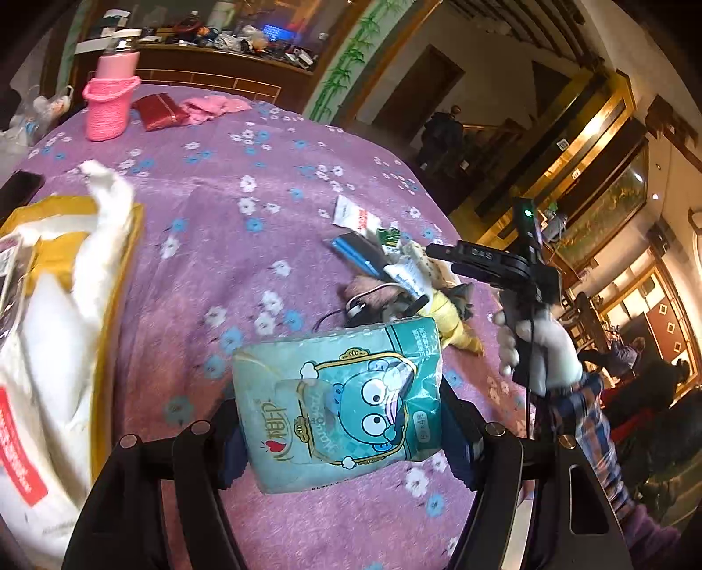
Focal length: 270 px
The spot at pixel x=381, y=187 from the red wallet at x=158, y=112, distance in inches? Reply in plain English.
Answer:
The segment joining the spot at pixel x=381, y=187 and the red wallet at x=158, y=112 has a length of 18.1 inches.
If you stretched a string from the spot at pixel x=139, y=375 straight to the spot at pixel x=570, y=307, how long would it be in inches? Reply in plain English.
Answer:
Taking depth into account, the spot at pixel x=139, y=375 and the spot at pixel x=570, y=307 are 168.2 inches apart.
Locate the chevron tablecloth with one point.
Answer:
I can't answer that: there isn't a chevron tablecloth in the photo.
From this vantage point, how far off is the teal tissue pack in inches? Reply in plain English.
Answer:
In camera coordinates, the teal tissue pack has a depth of 3.1 inches.
At which pixel can you see the pink cloth, and how far away, in inches?
Answer:
x=211, y=108, 14.3 inches
Where in the image do you see the purple flowered tablecloth, and how far from the camera (in inches)?
Answer:
x=263, y=246, 10.6 inches
